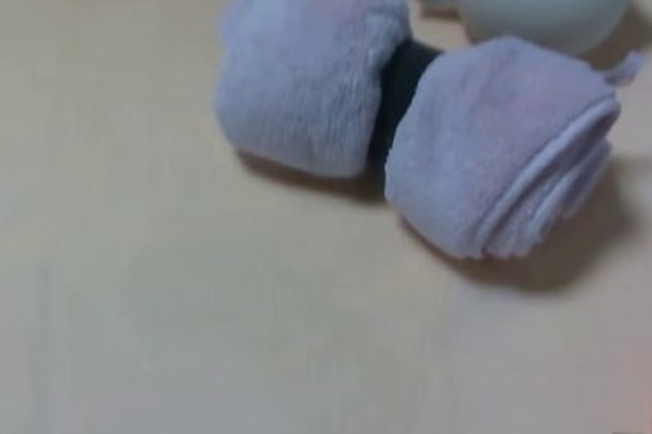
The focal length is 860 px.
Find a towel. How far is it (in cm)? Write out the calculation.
Location: (495, 147)
Endpoints: (222, 27), (597, 180)
Size in the image = √((597 − 222)² + (180 − 27)²) = 405 px
Physical size ≈ 18.4 cm
Distance = focal length × physical size / size in the image = 860 × 18.4 / 405 = 39.1 cm
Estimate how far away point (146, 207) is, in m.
0.45
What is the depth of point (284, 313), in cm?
40.9
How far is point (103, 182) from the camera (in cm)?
45.6
